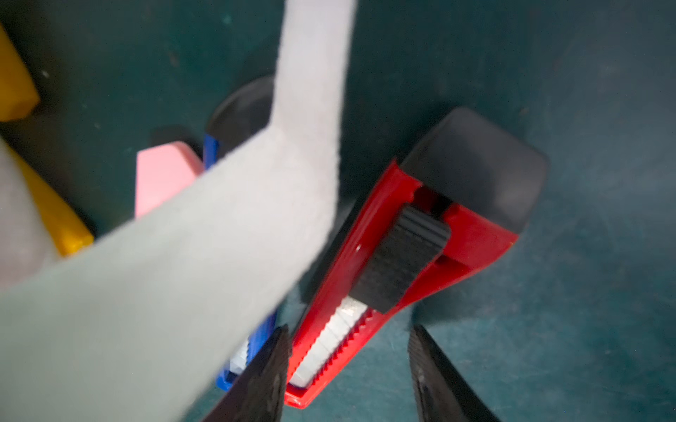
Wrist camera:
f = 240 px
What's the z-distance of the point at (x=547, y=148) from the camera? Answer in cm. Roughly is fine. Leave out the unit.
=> 6
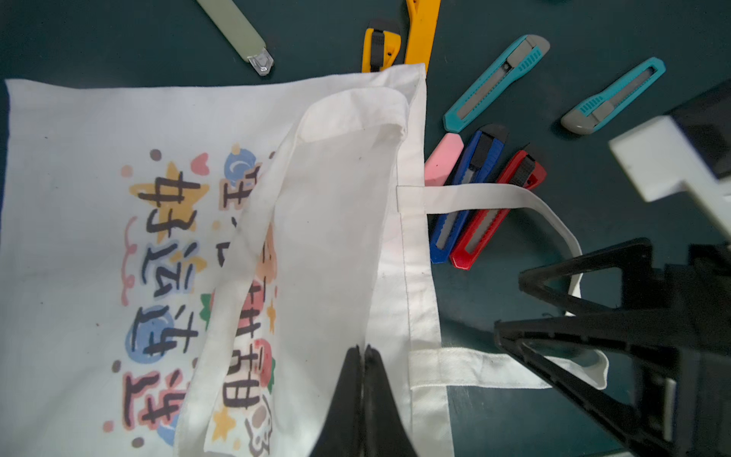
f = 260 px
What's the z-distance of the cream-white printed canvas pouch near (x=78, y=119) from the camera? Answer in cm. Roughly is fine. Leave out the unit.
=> 24
